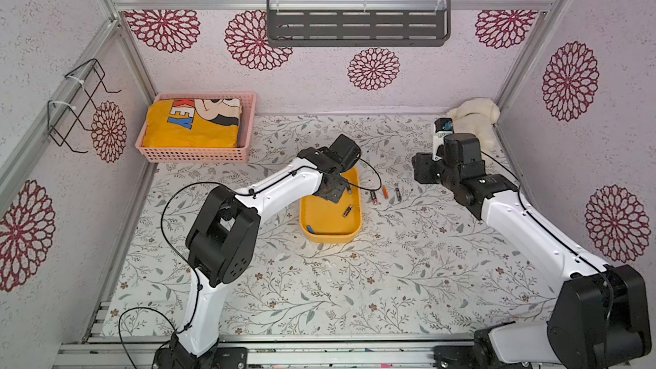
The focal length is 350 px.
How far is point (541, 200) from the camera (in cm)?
105.2
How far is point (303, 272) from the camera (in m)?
0.891
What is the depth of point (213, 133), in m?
1.100
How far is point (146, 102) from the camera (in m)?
1.181
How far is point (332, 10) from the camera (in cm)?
95.2
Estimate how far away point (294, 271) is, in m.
0.890
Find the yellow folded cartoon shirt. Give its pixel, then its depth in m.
(214, 122), 1.128 m
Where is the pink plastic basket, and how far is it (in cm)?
(177, 126), 109.2 cm
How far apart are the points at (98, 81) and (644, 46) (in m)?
1.215
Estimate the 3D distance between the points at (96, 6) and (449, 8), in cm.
92.3
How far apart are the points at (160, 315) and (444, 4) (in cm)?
99.9
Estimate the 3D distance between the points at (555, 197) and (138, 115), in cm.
126.1
